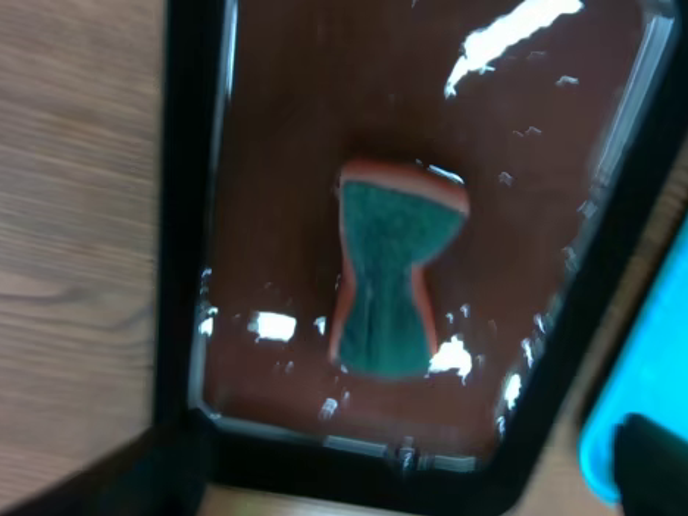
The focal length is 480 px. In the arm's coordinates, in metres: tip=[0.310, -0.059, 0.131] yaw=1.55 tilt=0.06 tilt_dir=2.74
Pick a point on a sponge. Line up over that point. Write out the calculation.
Sponge: at (403, 206)
Going straight down, the gripper lands at: (406, 241)
Error right in the picture ≈ -0.001 m
Error up in the picture ≈ 0.016 m
Picture right, in the arm's axes = (cos(yaw), sin(yaw)) = (cos(1.55), sin(1.55)) = (0.021, 1.000)
Picture up, in the arm's axes = (-sin(yaw), cos(yaw)) = (-1.000, 0.021)
Move = error right × picture right + error up × picture up = -0.001 × (0.021, 1.000) + 0.016 × (-1.000, 0.021) = (-0.016, -0.001) m
Goal = tip + move = (0.310, -0.059) + (-0.016, -0.001) = (0.294, -0.060) m
Length of the move = √((-0.016)² + (-0.001)²) = 0.016 m
Already lined up (within 0.02 m)? 0.016 < 0.02, so yes
